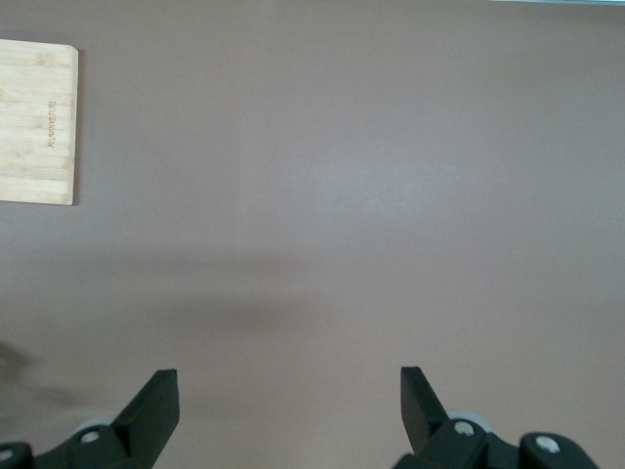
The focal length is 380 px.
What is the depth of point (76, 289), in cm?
59.8
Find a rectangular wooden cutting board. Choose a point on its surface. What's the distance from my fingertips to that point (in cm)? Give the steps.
Where the fingertips would meet: at (290, 373), depth ≈ 16.4 cm
Rectangular wooden cutting board: at (37, 72), depth ≈ 56.7 cm
Ahead = object depth − fingertip depth = 56.7 − 16.4 = 40.3 cm
Right of the fingertips ≈ -40.9 cm
Down from the fingertips ≈ -30.7 cm
Distance = √(ahead² + right² + down²) = √(40.3² + (-40.9)² + (-30.7)²) = 65.1 cm
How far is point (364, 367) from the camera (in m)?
0.612
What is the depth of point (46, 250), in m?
0.594
